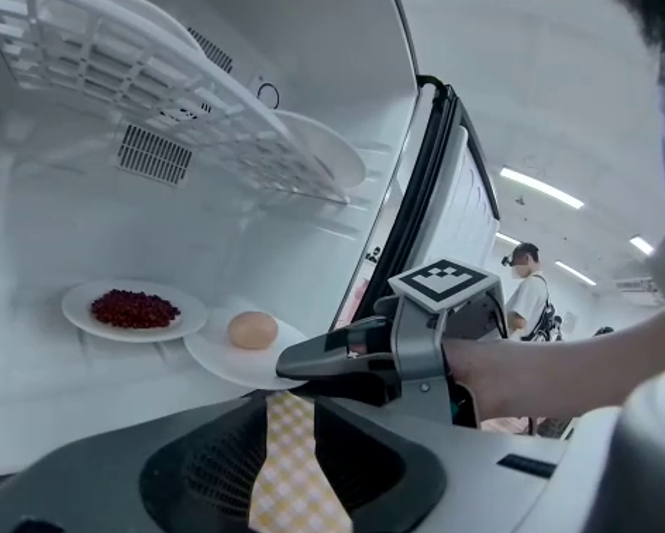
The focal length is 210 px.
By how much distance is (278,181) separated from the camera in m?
0.287

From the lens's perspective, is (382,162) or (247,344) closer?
(247,344)

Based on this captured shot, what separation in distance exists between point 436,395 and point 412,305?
0.197ft

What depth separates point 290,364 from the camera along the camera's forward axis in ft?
0.543

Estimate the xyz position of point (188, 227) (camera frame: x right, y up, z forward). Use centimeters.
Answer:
(-19.9, 6.0, 25.6)

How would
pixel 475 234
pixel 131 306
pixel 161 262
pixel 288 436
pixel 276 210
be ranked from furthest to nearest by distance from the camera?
pixel 475 234, pixel 276 210, pixel 161 262, pixel 288 436, pixel 131 306

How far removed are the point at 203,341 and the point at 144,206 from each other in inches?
7.19

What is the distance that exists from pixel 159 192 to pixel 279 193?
0.174 metres

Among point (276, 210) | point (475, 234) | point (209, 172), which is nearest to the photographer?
point (209, 172)

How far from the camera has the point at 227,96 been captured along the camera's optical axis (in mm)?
105

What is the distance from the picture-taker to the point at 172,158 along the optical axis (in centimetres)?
20.8

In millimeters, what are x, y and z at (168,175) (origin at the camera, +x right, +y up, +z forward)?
(-198, 122, 211)

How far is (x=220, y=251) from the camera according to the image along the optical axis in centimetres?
31.5

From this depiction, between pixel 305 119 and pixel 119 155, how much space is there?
20.7 cm

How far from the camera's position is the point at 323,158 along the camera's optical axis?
0.185m

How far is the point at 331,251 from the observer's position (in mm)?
283

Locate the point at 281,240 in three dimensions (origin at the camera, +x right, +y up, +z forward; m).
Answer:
(-0.076, 0.040, 0.315)

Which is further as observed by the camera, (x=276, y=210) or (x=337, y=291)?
(x=276, y=210)

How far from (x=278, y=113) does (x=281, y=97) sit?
0.798 ft

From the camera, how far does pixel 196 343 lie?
0.173 meters

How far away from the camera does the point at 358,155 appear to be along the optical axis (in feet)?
0.592

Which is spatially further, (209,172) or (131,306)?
(209,172)

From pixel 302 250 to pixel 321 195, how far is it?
8.0cm
